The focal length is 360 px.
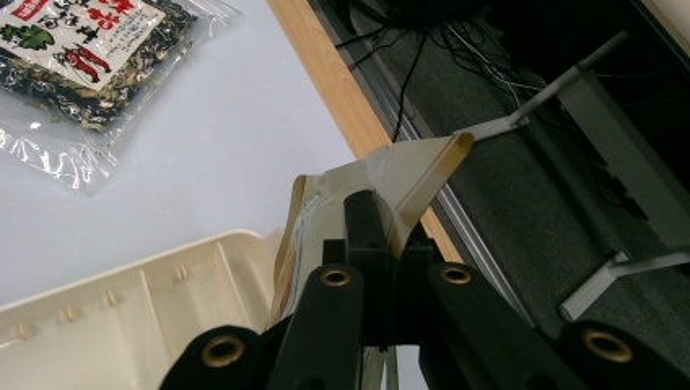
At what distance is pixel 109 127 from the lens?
0.307 m

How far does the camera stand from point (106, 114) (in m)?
0.309

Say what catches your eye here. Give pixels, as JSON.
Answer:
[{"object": "tan packet", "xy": [410, 173]}]

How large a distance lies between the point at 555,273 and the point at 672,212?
43.8 centimetres

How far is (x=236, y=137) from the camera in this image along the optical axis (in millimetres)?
360

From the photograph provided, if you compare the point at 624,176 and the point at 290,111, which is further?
the point at 624,176

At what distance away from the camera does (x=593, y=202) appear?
1669mm

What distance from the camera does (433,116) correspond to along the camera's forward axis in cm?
149.6

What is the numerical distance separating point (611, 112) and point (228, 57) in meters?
1.455

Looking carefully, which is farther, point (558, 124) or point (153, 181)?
point (558, 124)

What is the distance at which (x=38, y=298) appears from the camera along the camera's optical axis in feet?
0.686

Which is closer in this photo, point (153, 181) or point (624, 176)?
point (153, 181)

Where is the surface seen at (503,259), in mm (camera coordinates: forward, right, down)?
(1332, 601, 242)

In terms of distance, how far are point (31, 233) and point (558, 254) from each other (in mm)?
1641

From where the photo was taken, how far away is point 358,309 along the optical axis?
62 millimetres

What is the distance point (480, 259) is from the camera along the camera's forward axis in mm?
1287

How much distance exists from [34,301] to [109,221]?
0.089 meters

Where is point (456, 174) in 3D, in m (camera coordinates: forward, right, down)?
(1.409, 0.446, -0.082)
